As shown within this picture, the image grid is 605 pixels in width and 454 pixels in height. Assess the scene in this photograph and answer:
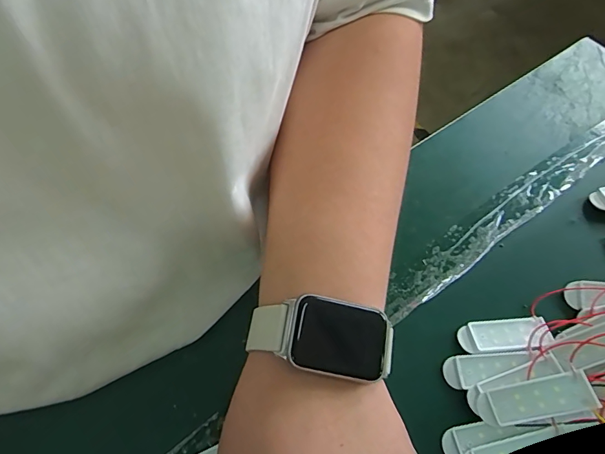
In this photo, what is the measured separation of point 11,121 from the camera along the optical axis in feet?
0.443

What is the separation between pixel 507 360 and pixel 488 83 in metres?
1.370

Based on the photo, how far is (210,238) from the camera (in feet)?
0.728

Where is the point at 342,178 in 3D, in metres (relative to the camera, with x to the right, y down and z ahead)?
(0.020, -0.025, 0.212)

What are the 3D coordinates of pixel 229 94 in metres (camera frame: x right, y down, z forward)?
(-0.028, -0.050, 0.155)

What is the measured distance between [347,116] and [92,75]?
5.20 inches

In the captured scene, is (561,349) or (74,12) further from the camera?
(561,349)

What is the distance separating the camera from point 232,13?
0.137 meters

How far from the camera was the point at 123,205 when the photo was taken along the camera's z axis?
0.184 m

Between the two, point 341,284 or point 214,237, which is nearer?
point 341,284

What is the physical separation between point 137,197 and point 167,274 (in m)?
0.057

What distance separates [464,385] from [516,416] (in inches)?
1.23

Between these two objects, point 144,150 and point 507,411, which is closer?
point 144,150

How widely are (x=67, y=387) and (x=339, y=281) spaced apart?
17.2cm

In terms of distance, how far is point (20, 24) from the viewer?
0.111 meters

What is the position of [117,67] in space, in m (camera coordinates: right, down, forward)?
(-0.060, -0.051, 0.129)

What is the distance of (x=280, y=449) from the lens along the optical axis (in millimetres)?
161

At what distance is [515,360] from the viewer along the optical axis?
0.263m

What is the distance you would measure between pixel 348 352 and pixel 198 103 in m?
0.119

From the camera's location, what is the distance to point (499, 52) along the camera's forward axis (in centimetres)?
157.8

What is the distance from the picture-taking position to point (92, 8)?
4.53 inches

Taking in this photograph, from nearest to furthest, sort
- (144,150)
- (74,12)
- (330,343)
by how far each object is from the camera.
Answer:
(74,12)
(144,150)
(330,343)

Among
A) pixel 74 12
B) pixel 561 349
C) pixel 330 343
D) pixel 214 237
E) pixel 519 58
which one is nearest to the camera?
pixel 74 12
